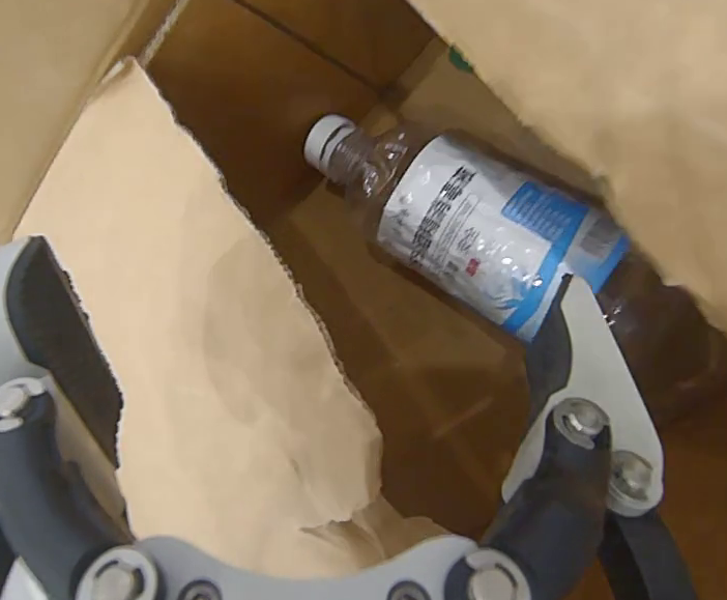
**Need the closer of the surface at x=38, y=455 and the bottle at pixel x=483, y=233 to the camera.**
surface at x=38, y=455

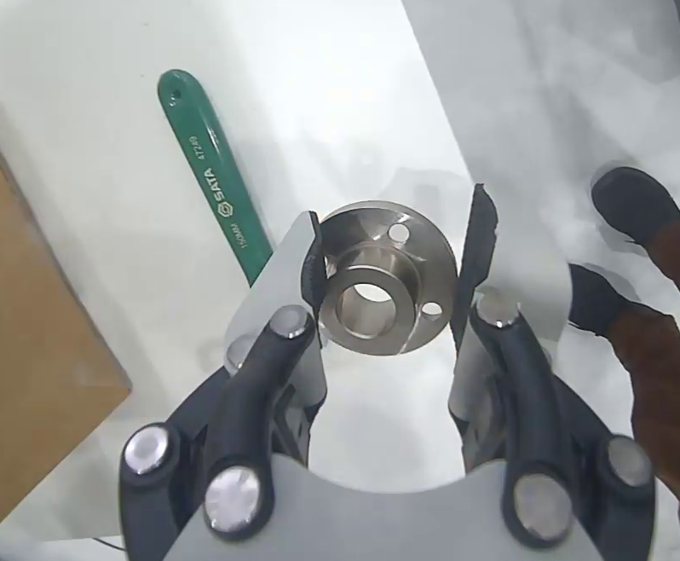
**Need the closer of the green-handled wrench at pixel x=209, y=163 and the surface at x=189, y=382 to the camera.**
green-handled wrench at pixel x=209, y=163

